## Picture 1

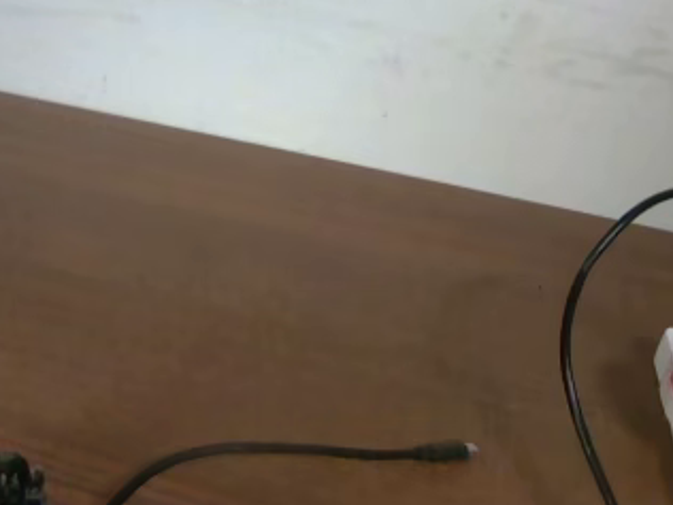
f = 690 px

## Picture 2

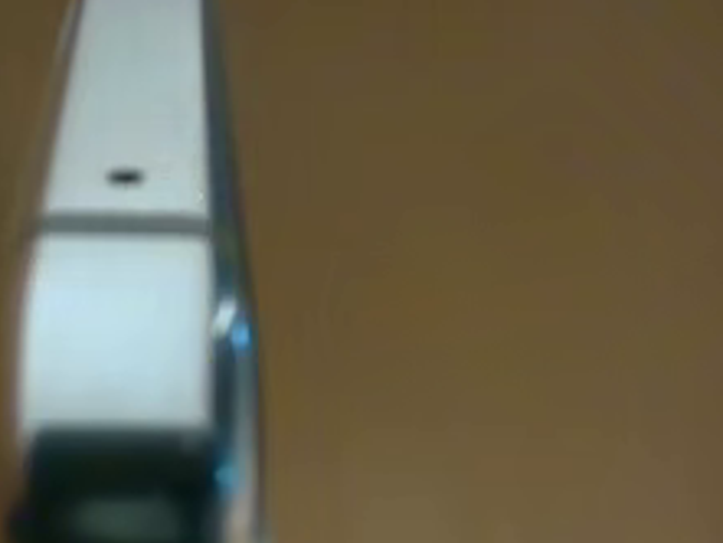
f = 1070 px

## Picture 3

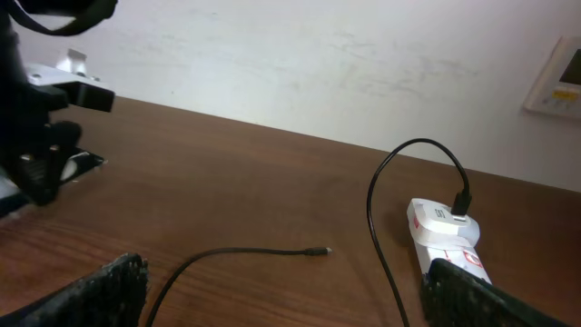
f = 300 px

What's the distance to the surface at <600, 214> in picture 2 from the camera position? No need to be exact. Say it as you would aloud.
nine hundred forty-six millimetres
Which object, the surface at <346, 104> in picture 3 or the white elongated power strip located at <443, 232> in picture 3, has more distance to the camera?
the surface at <346, 104> in picture 3
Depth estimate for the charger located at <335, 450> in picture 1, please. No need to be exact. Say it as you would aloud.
three hundred thirty-two millimetres
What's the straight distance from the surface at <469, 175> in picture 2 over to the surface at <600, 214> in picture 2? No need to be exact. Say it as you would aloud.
one hundred fourteen millimetres
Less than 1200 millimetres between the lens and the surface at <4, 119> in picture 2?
yes
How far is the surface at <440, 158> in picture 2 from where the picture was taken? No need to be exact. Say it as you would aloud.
nine hundred twenty-five millimetres
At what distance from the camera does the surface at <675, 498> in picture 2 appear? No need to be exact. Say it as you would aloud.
one thousand three millimetres
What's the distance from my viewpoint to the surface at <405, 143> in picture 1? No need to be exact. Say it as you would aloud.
six hundred sixteen millimetres
